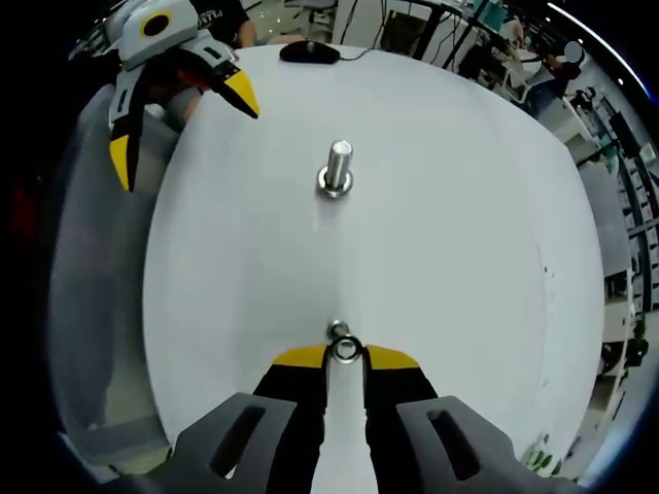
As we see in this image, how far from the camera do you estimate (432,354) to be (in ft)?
0.644

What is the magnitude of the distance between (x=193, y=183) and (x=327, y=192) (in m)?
0.161

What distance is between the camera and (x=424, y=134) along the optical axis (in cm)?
25.9

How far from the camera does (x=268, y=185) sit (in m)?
0.216

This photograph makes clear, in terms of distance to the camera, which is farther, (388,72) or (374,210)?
(388,72)

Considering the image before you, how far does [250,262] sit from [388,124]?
24.5 cm

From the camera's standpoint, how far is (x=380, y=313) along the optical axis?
20.0 centimetres

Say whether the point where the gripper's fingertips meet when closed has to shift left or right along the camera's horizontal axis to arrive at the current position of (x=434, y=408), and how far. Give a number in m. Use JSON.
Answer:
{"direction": "right", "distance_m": 0.027}

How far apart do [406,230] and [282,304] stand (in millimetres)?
144

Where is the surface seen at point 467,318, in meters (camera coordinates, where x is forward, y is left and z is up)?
(0.209, -0.149, -0.076)

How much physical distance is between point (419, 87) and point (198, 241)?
417mm

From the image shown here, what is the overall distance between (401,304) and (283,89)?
0.331 metres

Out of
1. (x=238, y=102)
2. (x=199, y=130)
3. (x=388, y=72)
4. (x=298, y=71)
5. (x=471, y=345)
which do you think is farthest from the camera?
(x=388, y=72)

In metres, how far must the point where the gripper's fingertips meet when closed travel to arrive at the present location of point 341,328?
0.062

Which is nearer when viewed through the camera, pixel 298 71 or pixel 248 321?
pixel 248 321

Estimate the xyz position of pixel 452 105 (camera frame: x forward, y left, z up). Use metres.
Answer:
(0.291, -0.210, 0.267)

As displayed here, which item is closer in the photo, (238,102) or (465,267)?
(238,102)

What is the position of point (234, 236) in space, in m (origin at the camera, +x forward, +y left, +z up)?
(0.200, 0.102, 0.016)

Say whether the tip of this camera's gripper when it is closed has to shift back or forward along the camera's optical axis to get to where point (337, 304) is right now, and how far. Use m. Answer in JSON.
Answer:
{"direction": "forward", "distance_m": 0.072}

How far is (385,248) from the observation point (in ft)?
0.704

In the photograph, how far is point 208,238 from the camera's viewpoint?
0.646ft

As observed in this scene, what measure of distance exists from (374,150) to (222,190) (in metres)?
0.180

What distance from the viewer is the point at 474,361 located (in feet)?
0.651

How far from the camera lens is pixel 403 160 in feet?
0.795

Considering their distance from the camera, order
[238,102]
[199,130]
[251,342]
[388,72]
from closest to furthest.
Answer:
[238,102]
[251,342]
[199,130]
[388,72]

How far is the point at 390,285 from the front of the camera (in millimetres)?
207

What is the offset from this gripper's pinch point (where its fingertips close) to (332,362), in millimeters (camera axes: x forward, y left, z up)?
(59, 8, -41)
